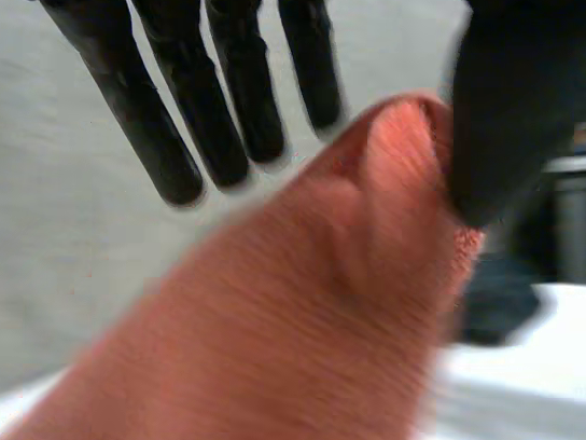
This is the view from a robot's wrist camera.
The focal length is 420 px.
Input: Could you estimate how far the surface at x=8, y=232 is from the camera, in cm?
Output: about 56 centimeters
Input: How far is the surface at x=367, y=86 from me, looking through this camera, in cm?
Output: about 111 centimeters
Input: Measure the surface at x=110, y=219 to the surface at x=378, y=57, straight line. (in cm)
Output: about 84 centimeters
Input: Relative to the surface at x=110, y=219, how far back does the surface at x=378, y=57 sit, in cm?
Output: about 50 centimeters
